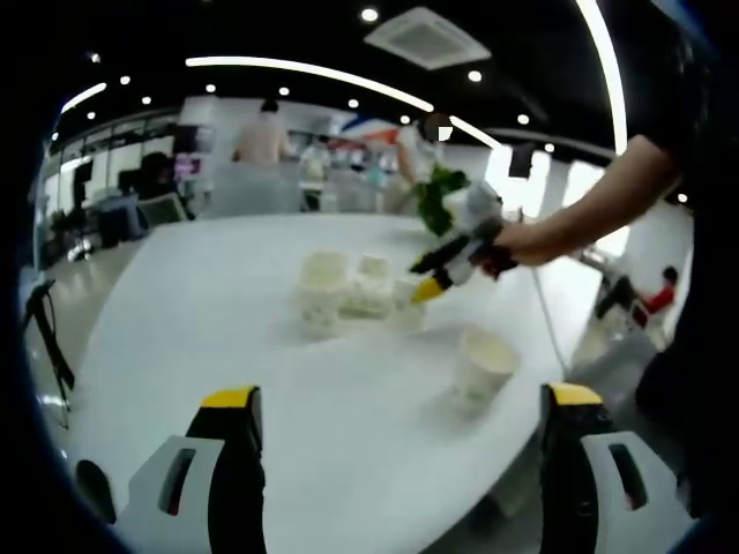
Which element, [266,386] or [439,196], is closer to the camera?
[266,386]

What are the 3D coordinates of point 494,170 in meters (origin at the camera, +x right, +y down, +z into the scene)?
(2.239, -2.529, 4.765)

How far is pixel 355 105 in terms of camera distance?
4.265 meters

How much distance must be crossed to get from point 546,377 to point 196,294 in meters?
0.643

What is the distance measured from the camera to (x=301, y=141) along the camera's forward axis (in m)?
4.075

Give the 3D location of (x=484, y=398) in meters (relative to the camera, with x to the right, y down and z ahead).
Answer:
(0.098, 0.126, 0.234)

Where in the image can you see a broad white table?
(172, 346)

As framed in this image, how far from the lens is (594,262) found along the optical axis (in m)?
2.380

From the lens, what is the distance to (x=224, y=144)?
317.3cm

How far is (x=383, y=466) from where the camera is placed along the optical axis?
18.3cm

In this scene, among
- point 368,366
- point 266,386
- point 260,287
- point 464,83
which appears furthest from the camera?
point 464,83

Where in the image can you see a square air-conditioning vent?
(425, 35)

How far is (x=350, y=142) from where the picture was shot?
4.573m

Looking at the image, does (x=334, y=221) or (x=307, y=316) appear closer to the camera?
(x=307, y=316)

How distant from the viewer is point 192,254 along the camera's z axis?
1.649 ft

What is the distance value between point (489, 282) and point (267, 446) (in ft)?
2.212

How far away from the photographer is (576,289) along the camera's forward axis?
2.762 feet

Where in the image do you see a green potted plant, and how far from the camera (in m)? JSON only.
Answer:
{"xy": [435, 200], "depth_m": 0.813}

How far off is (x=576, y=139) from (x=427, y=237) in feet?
14.260

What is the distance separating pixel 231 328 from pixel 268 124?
2293 mm

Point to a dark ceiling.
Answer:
(288,30)
